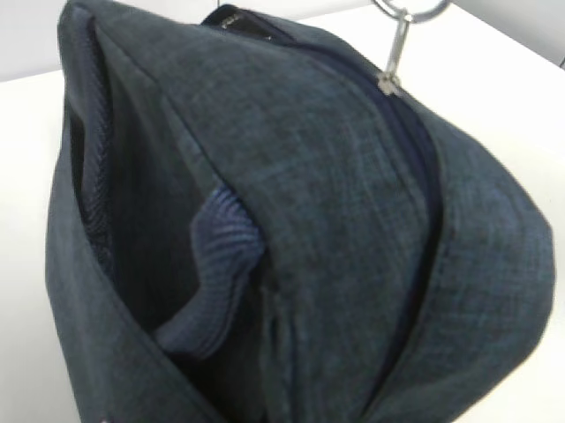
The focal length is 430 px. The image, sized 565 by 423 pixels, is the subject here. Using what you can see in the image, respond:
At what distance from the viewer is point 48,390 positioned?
295mm

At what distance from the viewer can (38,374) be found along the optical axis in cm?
30.1

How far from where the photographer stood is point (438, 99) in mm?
512

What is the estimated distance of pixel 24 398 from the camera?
29.0 centimetres

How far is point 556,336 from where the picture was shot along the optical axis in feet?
1.12

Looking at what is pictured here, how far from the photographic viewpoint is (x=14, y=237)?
365mm

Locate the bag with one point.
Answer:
(335, 176)

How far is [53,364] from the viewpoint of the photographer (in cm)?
30.6
